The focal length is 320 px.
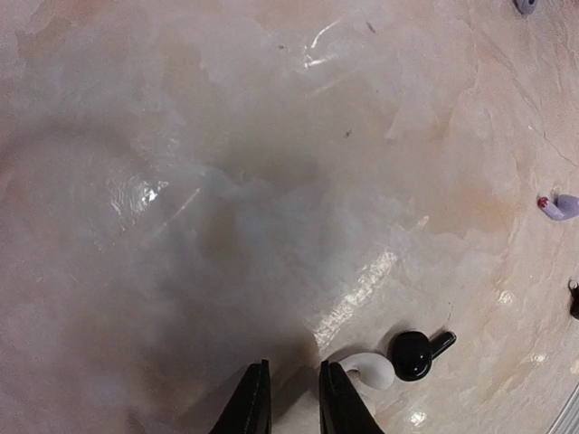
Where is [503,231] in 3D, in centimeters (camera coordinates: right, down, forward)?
(9.5, 0.6, 12.2)

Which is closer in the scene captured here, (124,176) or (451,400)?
(124,176)

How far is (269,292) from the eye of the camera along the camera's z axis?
96 millimetres

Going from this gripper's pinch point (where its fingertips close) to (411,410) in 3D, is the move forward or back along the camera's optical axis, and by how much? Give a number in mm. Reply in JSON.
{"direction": "forward", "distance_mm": 18}

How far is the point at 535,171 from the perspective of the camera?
0.128 metres

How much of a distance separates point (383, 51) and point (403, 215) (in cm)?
6.1

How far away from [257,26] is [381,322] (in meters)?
0.110

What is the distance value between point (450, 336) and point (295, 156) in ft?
0.307

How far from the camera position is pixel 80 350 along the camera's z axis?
8.1cm

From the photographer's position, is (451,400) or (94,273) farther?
(451,400)

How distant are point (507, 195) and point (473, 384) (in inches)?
3.58

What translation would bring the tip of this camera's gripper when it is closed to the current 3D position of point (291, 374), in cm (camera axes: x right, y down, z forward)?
(-0.1, 0.2, 0.5)

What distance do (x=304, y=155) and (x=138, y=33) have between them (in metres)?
0.068

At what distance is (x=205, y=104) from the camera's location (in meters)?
0.090

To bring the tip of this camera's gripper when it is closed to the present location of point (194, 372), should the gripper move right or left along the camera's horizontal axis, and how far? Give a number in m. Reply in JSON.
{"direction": "left", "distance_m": 0.032}

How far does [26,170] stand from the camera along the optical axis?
0.250 ft

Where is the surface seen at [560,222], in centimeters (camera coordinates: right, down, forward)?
(15.3, 0.3, 13.6)

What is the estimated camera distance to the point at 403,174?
107 millimetres

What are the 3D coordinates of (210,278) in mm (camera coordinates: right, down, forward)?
(-24, 18, 92)

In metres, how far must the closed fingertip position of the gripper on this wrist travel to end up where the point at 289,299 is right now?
0.025

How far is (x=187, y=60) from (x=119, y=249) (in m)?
0.061

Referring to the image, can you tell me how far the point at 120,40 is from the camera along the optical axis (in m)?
0.082

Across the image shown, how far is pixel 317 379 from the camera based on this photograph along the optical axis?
10.1cm

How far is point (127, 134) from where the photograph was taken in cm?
8.5
